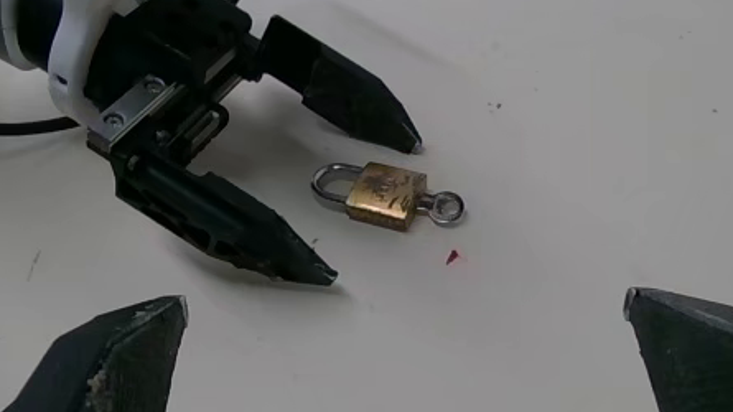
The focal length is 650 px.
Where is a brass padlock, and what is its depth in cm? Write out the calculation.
Location: (384, 198)
Edge pixels: (313, 179), (463, 214)
Apparent size = sqrt((463 - 313)^2 + (214 - 179)^2) = 154 px
Real size ≈ 5.8 cm
Distance = focal length * real size / apparent size = 650 * 5.8 / 154 = 24.5 cm
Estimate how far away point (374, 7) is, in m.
0.315
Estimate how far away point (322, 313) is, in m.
0.210
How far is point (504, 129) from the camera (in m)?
0.253
